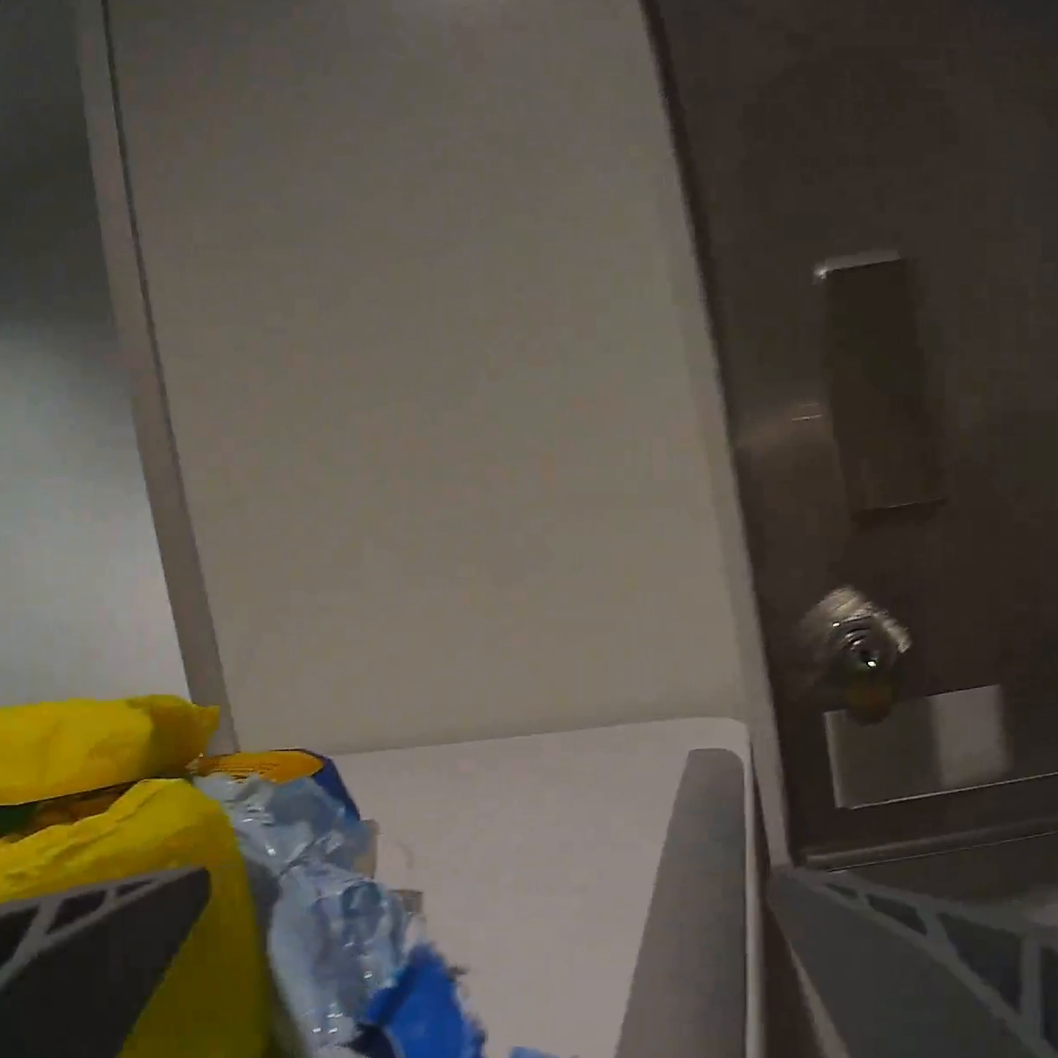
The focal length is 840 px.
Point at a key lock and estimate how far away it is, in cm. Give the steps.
Pixel: (852, 637)
Edge pixels: (803, 618), (898, 682)
Apparent size = √((898 - 803)² + (682 - 618)²) = 115 px
Physical size ≈ 3.8 cm
Depth = focal length × physical size / apparent size = 840 × 3.8 / 115 = 27.8 cm
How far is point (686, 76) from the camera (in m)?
0.269
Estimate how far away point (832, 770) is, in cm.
28.8
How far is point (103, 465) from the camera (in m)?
2.501
